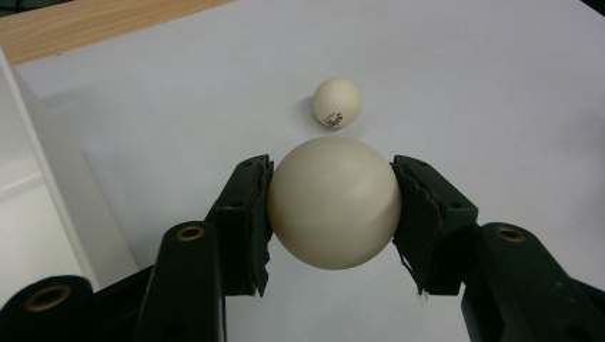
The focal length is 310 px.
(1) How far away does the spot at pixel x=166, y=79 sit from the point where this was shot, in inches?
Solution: 10.5 in or so.
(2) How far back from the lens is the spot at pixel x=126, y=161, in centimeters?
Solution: About 22.6 cm.
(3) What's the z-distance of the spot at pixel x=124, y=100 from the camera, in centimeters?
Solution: About 25.1 cm from the camera.
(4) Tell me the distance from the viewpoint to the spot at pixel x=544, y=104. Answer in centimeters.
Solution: I'd estimate 31.9 cm.
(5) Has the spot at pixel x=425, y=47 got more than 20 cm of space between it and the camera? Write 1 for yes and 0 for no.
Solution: 1
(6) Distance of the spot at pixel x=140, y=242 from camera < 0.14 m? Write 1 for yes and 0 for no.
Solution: 0
